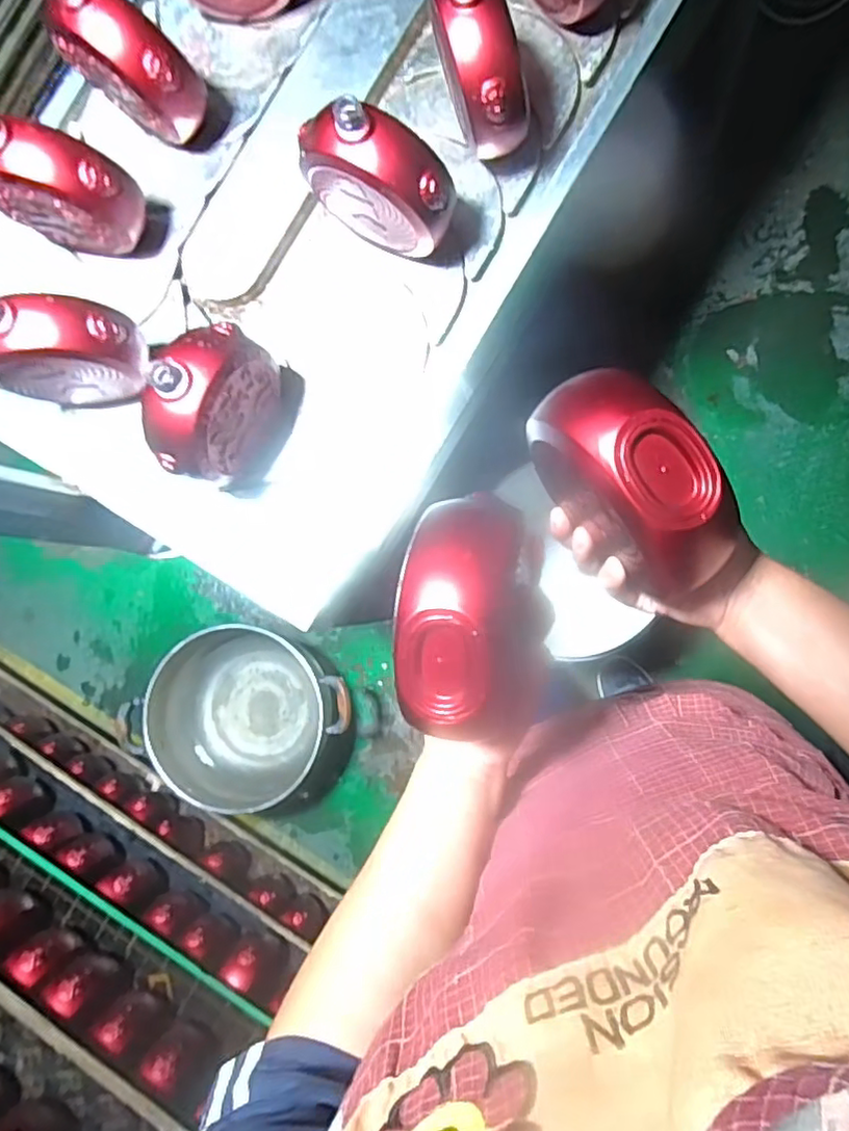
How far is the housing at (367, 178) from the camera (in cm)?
57.4
